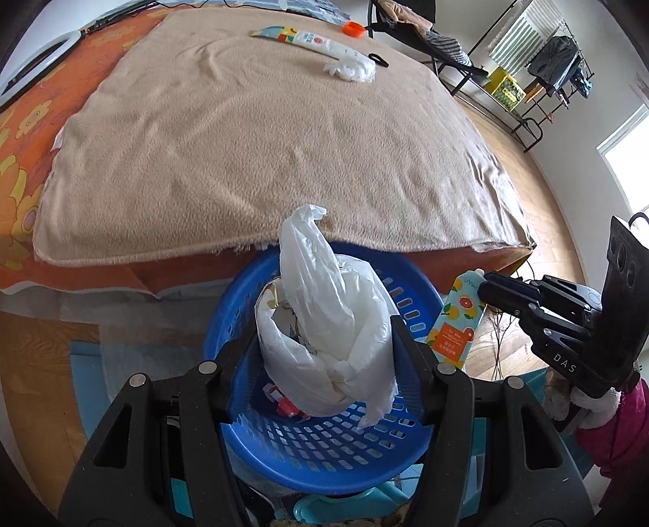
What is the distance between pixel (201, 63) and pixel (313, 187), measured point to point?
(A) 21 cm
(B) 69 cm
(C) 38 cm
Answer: A
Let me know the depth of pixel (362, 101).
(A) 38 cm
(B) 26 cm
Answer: B
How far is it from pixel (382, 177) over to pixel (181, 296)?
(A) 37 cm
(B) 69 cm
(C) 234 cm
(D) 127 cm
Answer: A
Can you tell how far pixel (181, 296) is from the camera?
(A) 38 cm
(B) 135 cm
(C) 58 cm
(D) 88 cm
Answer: A
